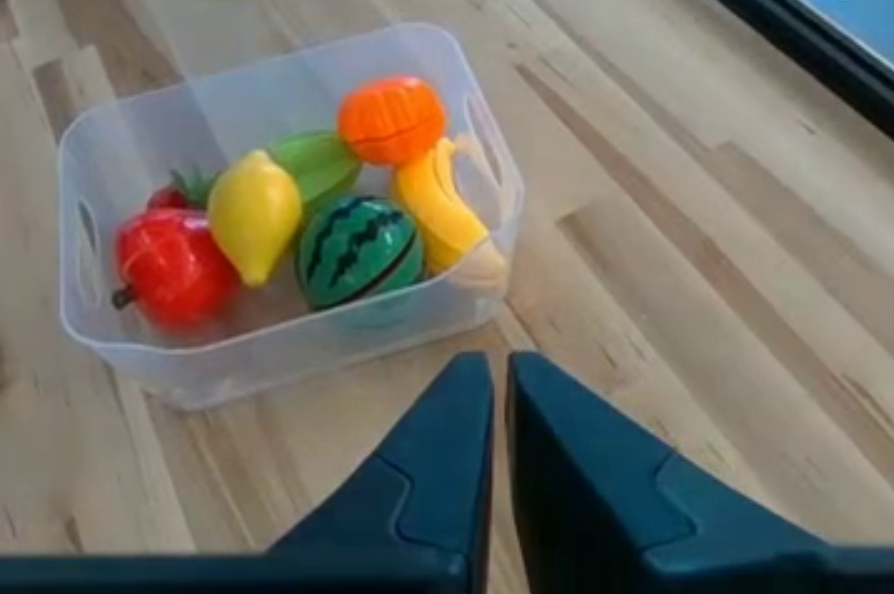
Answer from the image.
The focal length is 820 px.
Horizontal centring requires the produce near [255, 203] to move toward the right.
camera-frame move from the dark green striped melon near [360, 253] to the produce near [255, 203]: 5 cm to the left, 2 cm up and 1 cm forward
